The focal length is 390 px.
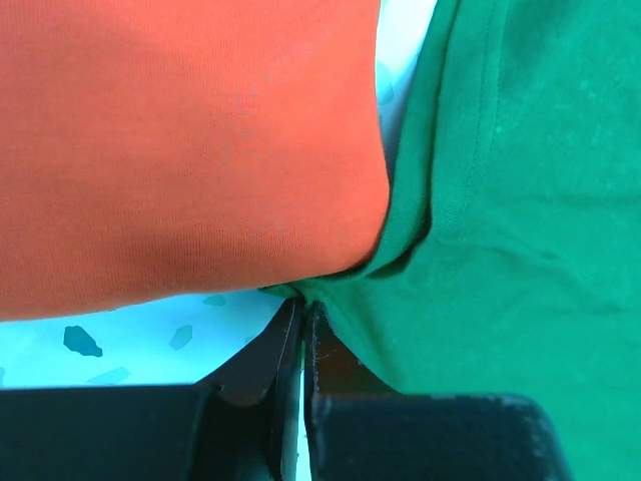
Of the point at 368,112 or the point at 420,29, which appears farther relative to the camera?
the point at 420,29

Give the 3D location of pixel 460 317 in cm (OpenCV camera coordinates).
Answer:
(6.4, 3.5, 18.7)

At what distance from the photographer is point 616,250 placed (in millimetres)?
207

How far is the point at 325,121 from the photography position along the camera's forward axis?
4.25 inches

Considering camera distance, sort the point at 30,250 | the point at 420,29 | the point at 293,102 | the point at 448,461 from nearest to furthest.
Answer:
1. the point at 448,461
2. the point at 30,250
3. the point at 293,102
4. the point at 420,29

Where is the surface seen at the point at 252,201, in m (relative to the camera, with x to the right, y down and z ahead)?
(-0.019, -0.010, 0.098)

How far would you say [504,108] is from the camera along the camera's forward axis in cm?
13.2

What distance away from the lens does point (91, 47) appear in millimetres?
79

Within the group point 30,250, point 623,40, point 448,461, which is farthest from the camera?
point 623,40

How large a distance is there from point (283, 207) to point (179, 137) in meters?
0.03

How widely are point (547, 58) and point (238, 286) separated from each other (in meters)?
0.14

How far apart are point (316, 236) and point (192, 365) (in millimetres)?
86

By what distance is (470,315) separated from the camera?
188 mm

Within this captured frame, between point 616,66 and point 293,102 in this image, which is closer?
point 293,102

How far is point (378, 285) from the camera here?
6.73 inches

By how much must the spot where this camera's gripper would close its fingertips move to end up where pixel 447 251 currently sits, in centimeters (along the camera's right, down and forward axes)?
(6.2, -2.1, 2.7)

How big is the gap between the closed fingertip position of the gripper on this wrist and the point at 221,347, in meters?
0.04

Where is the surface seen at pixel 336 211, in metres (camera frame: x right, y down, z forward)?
(0.003, -0.009, 0.113)

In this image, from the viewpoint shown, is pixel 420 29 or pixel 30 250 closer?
pixel 30 250

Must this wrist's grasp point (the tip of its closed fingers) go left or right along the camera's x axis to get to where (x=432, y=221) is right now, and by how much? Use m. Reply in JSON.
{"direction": "right", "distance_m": 0.043}

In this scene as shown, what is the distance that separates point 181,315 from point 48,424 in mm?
125

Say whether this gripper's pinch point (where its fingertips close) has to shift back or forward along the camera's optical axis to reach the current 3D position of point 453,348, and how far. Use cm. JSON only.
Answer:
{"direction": "forward", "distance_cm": 4.2}

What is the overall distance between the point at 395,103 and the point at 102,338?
14.3cm

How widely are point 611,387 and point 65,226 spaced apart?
0.28 m

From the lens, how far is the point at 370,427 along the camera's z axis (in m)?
0.04

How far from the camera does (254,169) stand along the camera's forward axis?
97 mm

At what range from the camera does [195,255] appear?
94mm
